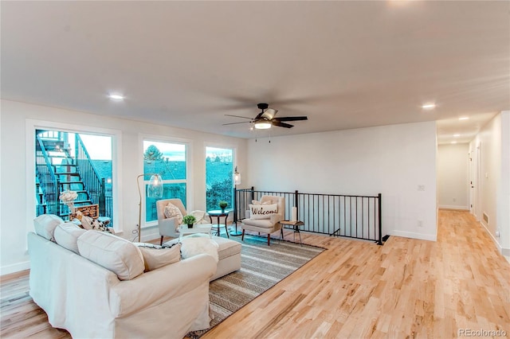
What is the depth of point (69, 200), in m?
3.850
